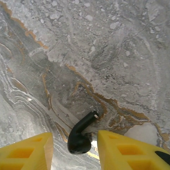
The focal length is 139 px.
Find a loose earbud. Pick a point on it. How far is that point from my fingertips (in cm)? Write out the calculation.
Where the fingertips would meet: pixel (75, 137), depth ~ 9.3 cm
Loose earbud: pixel (78, 141), depth ~ 9.1 cm
Forward = object depth - fingertip depth = 9.1 - 9.3 = -0.2 cm
Right of the fingertips ~ 0.2 cm
Down from the fingertips ~ 0.2 cm
Distance = sqrt(forward**2 + right**2 + down**2) = sqrt((-0.2)**2 + 0.2**2 + 0.2**2) = 0.3 cm
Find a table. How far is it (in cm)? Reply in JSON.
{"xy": [30, 53], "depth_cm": 9.8}
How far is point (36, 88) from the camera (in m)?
0.102
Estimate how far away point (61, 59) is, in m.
0.093
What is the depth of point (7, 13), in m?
0.097
